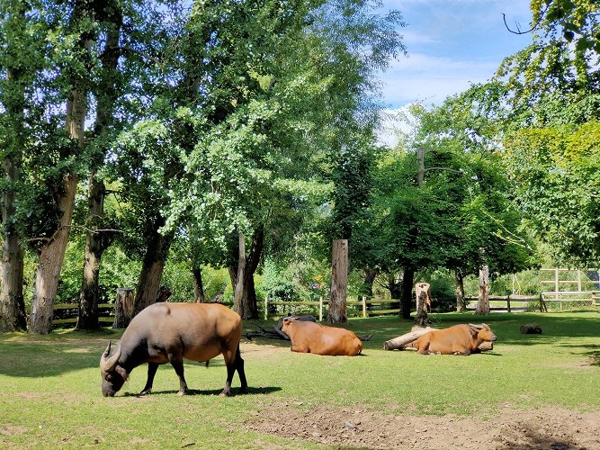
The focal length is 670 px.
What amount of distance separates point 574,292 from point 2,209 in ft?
129

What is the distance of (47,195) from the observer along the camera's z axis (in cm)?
2170

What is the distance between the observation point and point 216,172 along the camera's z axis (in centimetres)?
1969

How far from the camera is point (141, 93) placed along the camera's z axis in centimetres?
2223

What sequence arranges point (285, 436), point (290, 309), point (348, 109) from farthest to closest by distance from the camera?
point (290, 309) → point (348, 109) → point (285, 436)

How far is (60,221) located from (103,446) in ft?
51.0

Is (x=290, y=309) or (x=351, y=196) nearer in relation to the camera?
(x=351, y=196)

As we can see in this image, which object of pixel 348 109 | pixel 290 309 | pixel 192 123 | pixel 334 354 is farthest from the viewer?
pixel 290 309

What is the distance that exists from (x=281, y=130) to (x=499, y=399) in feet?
42.1

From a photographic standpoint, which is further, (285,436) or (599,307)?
(599,307)

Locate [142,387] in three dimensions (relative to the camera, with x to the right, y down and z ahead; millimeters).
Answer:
(-2713, 2798, 11558)

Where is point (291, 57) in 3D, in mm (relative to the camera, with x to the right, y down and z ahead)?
(-371, -6911, 27655)

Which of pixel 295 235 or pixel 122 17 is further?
pixel 295 235

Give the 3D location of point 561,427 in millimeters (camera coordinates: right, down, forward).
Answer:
(3664, 2840, 9416)

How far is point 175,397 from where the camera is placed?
34.5ft

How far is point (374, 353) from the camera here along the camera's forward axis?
18.3 meters

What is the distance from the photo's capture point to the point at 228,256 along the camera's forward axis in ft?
106

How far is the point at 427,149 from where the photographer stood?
38.1 metres

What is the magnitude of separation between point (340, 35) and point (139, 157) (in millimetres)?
14602

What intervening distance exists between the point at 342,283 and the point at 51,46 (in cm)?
1510

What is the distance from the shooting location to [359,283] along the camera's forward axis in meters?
44.2

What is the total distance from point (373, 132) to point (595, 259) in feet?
67.7

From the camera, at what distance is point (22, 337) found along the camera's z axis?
67.8 ft
